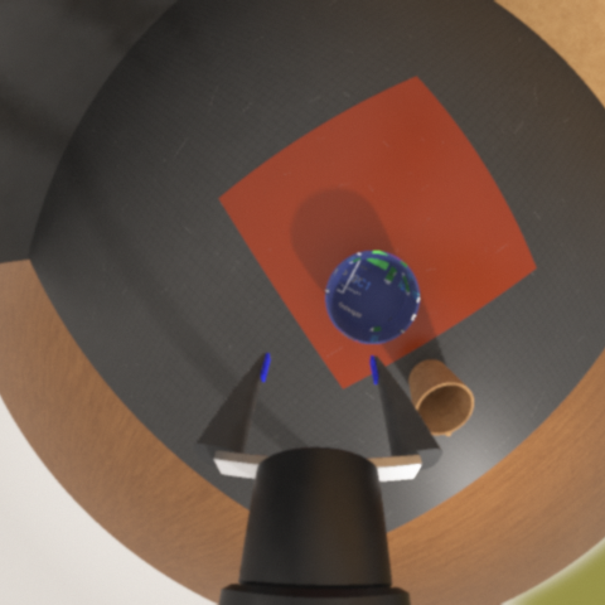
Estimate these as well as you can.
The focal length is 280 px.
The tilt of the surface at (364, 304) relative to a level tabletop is 0 degrees.
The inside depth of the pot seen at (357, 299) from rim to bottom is 4.3 cm.
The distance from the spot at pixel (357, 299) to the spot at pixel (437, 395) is 19.3 cm.
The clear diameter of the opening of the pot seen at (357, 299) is 10.8 cm.
